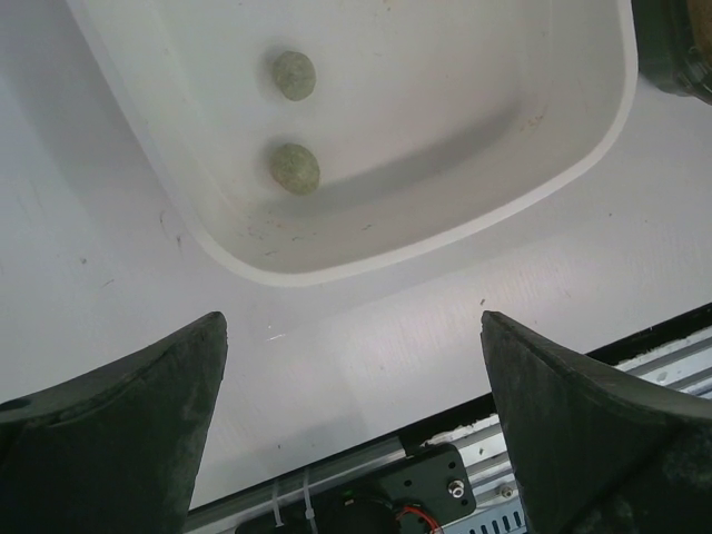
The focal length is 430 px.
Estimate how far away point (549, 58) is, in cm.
29.8
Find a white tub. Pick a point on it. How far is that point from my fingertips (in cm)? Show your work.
Where the fingertips would meet: pixel (352, 322), depth ≈ 14.9 cm
White tub: pixel (453, 111), depth ≈ 31.3 cm
Ahead = object depth - fingertip depth = 31.3 - 14.9 = 16.4 cm
Right of the fingertips ≈ 7.0 cm
Down from the fingertips ≈ -13.2 cm
Straight-line distance = √(ahead² + right² + down²) = √(16.4² + 7.0² + (-13.2)²) = 22.2 cm
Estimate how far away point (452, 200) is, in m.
0.292
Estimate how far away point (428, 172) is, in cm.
31.9
